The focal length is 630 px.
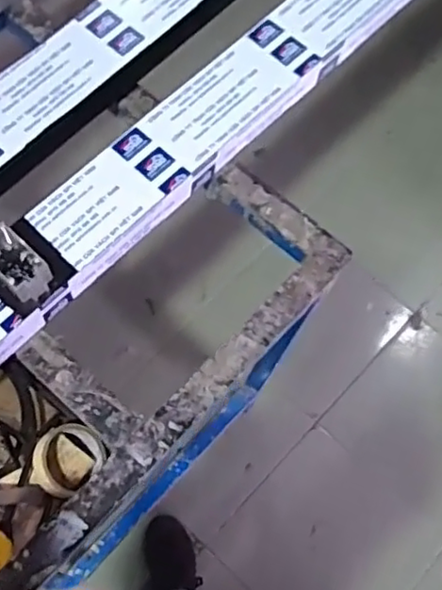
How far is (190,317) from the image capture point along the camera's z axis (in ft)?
5.339

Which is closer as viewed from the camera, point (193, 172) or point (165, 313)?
point (193, 172)

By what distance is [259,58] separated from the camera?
2.806ft

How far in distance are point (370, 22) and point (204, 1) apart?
23.1cm

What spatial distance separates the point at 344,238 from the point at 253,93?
109.0cm

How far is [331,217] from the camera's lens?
6.207 feet

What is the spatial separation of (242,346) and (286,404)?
840 millimetres

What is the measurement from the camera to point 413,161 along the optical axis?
6.332ft

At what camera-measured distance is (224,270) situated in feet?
5.438

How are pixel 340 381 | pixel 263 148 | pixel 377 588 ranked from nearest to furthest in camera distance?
pixel 377 588 → pixel 340 381 → pixel 263 148

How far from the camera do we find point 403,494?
1.508 meters

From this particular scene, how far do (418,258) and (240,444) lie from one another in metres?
0.781

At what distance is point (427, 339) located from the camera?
168.0cm

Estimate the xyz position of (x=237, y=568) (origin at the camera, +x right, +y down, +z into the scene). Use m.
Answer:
(0.037, 0.628, 1.404)

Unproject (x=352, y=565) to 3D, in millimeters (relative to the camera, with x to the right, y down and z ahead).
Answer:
(307, 632, 1446)

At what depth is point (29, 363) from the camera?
72.4 centimetres

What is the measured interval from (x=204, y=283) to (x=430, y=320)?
23.89 inches

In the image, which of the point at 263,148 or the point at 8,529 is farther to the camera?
the point at 263,148

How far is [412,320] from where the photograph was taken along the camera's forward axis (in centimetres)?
171.1

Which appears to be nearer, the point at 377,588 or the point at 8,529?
the point at 8,529

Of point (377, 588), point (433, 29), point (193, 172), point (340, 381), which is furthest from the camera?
point (433, 29)

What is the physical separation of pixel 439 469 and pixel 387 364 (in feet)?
0.936

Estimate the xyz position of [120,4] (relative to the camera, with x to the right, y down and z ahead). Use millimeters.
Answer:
(-137, -387, 875)
